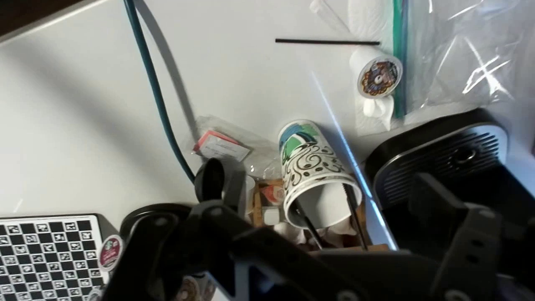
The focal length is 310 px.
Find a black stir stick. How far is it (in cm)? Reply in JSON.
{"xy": [327, 42], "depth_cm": 34.0}
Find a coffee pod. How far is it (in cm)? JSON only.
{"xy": [378, 77], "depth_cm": 32.9}
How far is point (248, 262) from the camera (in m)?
0.09
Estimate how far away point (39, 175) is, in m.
0.42
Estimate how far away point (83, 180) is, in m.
0.44
